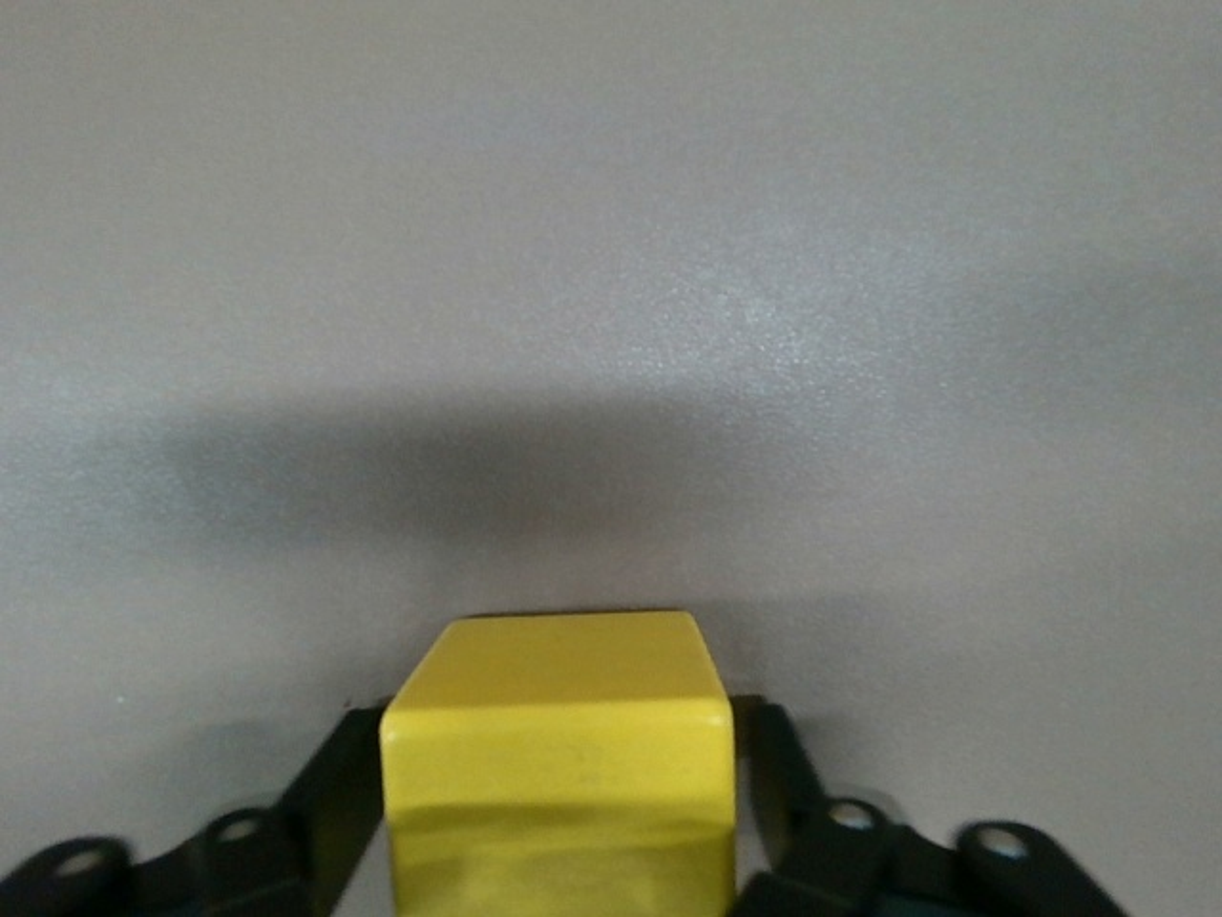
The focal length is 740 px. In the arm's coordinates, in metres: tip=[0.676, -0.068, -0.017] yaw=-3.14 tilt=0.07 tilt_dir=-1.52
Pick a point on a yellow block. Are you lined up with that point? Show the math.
Yellow block: at (558, 738)
Going straight down, the gripper lands at: (567, 730)
Error right in the image ≈ 0.003 m
Error up in the image ≈ 0.024 m
Image right, in the arm's axes = (cos(yaw), sin(yaw)) = (cos(-3.14), sin(-3.14)) = (-1.000, -0.002)
Image up, in the arm's axes = (-sin(yaw), cos(yaw)) = (0.002, -1.000)
Move = error right × image right + error up × image up = 0.003 × (-1.000, -0.002) + 0.024 × (0.002, -1.000) = (-0.003, -0.024) m
New position = tip + move = (0.676, -0.068) + (-0.003, -0.024) = (0.673, -0.092) m
Distance to move = √((-0.003)² + (-0.024)²) = 0.024 m
Lined up (within 0.02 m)? 0.024 ≥ 0.02, so no
